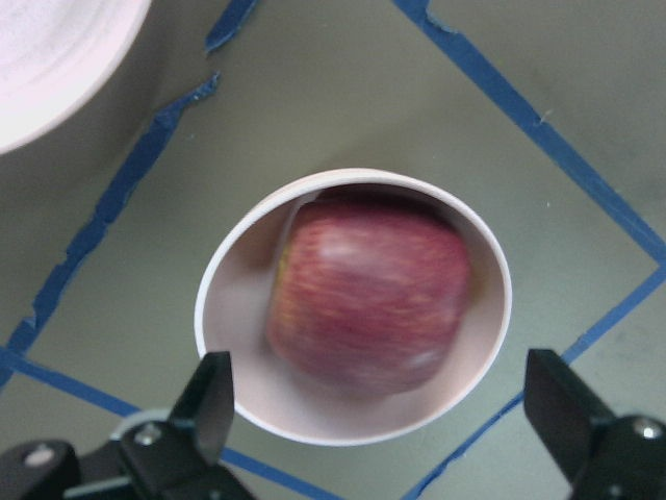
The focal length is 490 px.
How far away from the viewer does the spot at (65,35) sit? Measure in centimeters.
That's 17.3 centimeters.
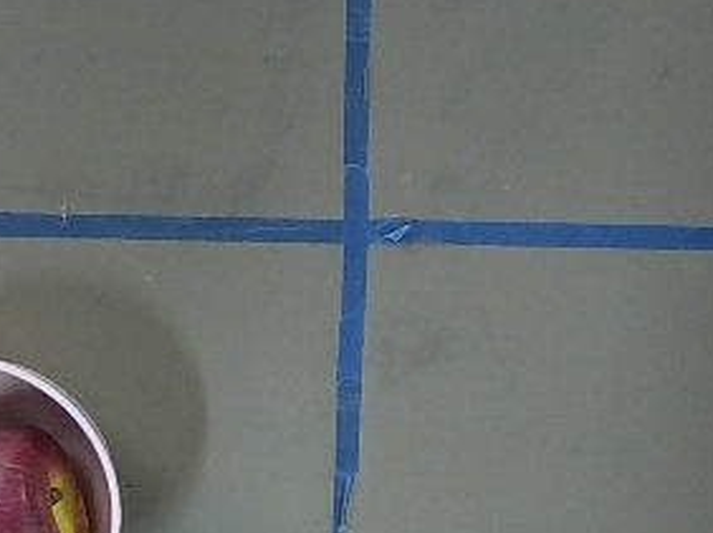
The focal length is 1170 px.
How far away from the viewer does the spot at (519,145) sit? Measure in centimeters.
That's 47.7 centimeters.
